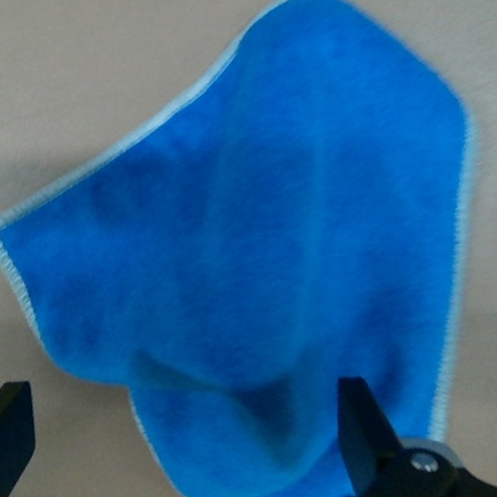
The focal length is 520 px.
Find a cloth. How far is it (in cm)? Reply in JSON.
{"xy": [259, 249], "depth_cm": 20.1}
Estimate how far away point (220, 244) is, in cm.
20.5
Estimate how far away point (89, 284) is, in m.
0.222
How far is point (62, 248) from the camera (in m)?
0.226
